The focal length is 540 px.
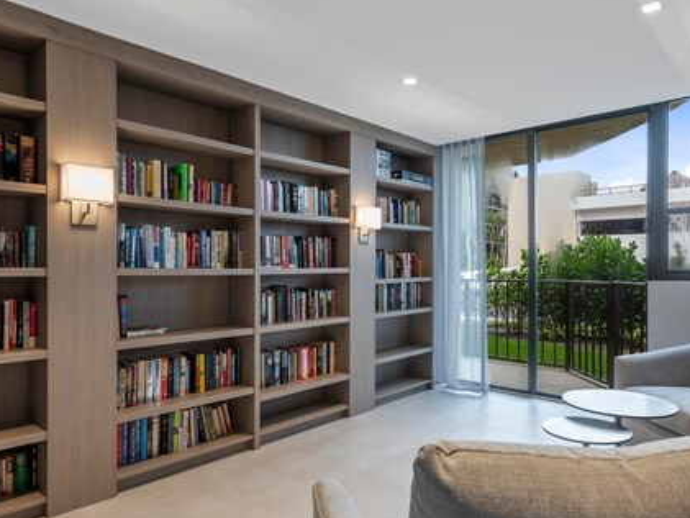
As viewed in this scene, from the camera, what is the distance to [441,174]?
207 inches

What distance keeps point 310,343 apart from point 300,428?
71 cm

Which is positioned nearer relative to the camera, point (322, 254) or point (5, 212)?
point (5, 212)

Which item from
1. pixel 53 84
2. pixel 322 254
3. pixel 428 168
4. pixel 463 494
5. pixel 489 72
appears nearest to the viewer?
pixel 463 494

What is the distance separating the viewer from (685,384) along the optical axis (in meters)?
3.33

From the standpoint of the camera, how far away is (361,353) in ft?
14.7

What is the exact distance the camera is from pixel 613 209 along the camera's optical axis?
4.41 metres

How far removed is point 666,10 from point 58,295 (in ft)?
10.7

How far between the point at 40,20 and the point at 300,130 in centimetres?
203

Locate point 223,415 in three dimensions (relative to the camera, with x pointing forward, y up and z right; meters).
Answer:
(3.66, -1.05, -0.81)

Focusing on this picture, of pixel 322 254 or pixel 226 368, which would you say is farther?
pixel 322 254

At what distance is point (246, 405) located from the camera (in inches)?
146

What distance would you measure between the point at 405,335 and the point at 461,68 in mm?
2931

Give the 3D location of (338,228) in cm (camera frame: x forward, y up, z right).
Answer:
(448, 25, -4)

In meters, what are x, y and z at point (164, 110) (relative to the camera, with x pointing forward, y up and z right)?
(3.59, 0.95, -1.15)

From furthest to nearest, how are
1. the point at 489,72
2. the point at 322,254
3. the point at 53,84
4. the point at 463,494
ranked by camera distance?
the point at 322,254
the point at 489,72
the point at 53,84
the point at 463,494

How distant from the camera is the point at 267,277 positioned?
4.19 meters

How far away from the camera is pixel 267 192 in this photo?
3.87m

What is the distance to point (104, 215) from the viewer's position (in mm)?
2971

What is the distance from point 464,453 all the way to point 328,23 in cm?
242

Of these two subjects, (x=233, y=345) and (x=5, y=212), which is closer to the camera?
(x=5, y=212)

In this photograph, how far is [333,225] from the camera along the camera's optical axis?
178 inches

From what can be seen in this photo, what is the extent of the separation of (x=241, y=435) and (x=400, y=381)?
200cm
